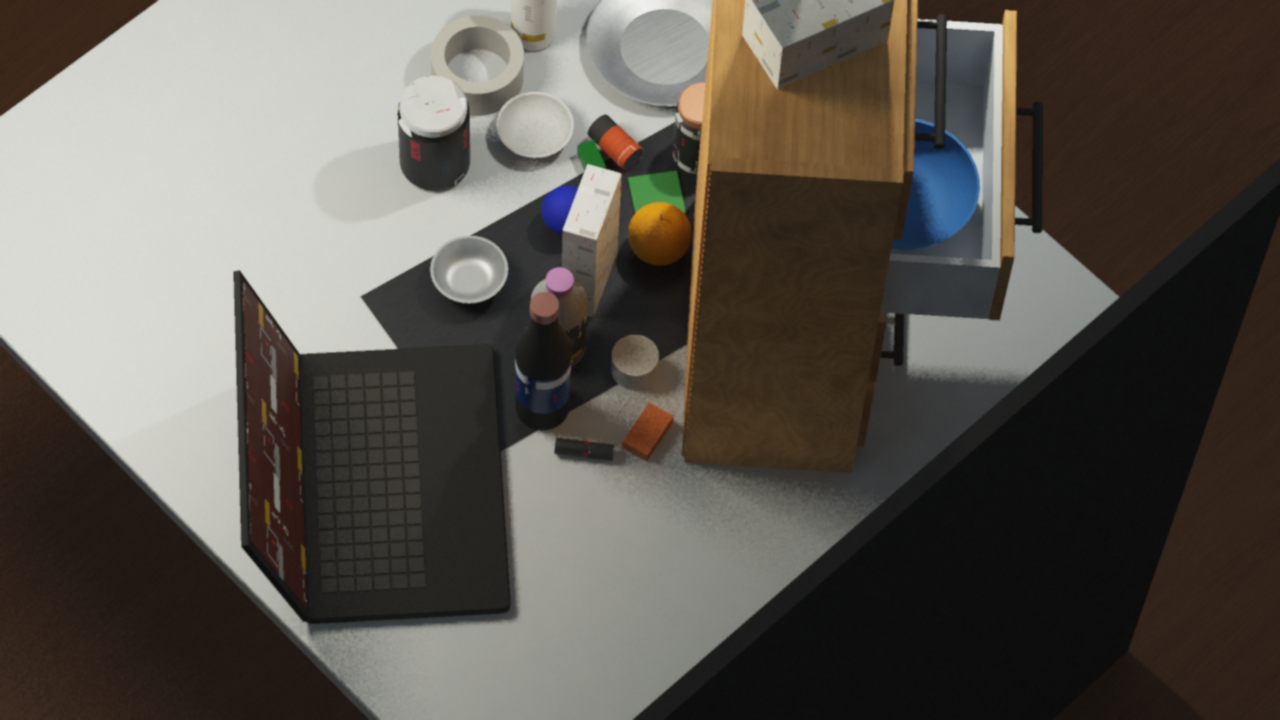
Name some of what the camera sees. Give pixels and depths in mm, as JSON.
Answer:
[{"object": "tile", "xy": [656, 190], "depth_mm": 4375}, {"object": "cylinder", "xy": [634, 362], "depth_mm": 4234}]

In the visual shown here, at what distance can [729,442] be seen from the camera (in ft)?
13.67

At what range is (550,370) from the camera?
410.8 cm

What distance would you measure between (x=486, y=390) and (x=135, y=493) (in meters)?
0.93

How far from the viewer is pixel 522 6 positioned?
4.39 metres

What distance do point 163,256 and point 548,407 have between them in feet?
1.60

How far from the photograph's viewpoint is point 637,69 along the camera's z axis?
4454 millimetres

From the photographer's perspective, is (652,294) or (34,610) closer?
(652,294)

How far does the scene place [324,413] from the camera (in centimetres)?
421.5

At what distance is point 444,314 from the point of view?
4294mm

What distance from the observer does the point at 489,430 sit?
13.820 ft

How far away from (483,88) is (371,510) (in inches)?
21.04

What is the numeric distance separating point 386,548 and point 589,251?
39.0 cm

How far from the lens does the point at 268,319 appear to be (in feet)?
13.62

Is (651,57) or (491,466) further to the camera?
(651,57)

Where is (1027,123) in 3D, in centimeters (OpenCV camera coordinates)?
(53.7, -32.8, 532.4)

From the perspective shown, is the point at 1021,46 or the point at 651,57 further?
the point at 1021,46

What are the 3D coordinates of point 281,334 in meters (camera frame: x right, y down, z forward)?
(-0.391, -0.028, 4.191)
